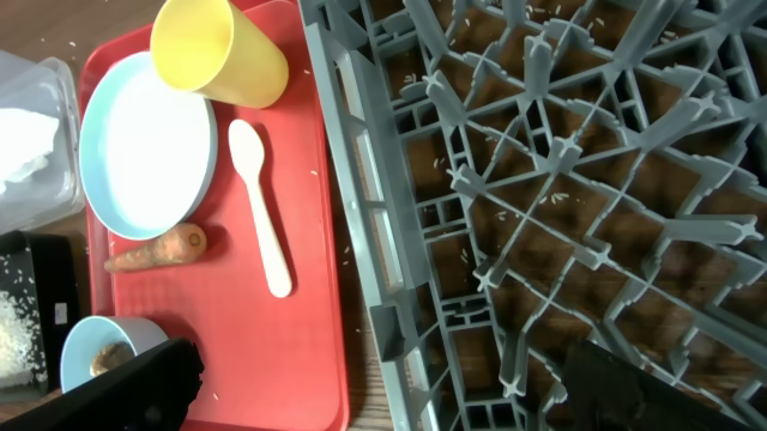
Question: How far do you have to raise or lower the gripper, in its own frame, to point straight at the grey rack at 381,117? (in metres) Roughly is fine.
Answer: 0.02 m up.

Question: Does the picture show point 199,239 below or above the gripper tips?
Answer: Above.

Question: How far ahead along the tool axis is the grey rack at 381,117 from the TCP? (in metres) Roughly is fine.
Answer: 0.20 m.

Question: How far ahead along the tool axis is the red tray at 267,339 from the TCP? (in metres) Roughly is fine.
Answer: 0.19 m.

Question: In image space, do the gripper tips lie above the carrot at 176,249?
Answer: No.

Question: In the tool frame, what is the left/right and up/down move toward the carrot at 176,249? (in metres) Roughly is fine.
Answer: 0.18 m to the left; 0.10 m down.

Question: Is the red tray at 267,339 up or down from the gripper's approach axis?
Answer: Down.

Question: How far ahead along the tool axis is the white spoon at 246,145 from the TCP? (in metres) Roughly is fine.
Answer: 0.26 m.

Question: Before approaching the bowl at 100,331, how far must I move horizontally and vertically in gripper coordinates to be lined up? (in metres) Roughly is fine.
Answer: 0.27 m to the left; 0.18 m down.

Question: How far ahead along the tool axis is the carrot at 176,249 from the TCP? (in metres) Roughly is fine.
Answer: 0.22 m.

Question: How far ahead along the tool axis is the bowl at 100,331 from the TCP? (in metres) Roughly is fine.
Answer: 0.21 m.

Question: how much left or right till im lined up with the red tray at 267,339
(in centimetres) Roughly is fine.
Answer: 10 cm to the left.

